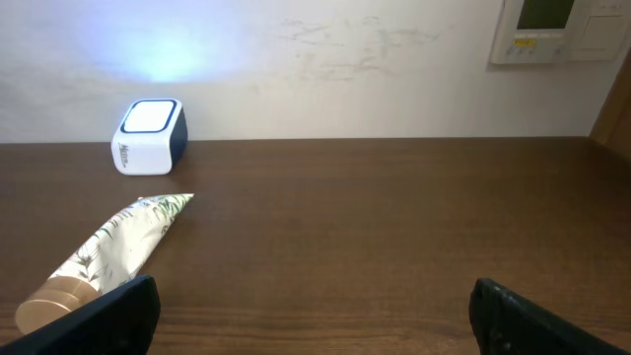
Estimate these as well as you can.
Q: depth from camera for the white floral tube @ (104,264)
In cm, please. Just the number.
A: 27.5
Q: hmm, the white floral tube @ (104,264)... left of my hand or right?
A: left
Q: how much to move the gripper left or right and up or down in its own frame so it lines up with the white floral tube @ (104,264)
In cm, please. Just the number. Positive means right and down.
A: -18.2, 11.3
